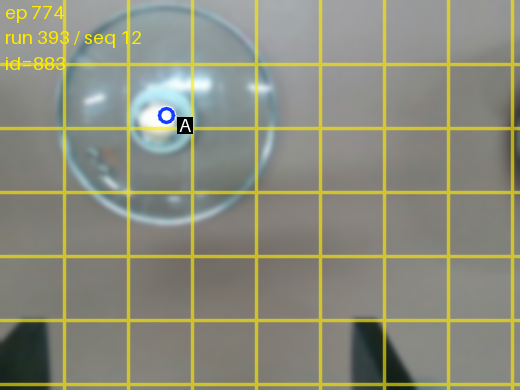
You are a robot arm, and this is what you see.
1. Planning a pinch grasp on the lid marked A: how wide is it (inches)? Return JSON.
{"result_in": 9}
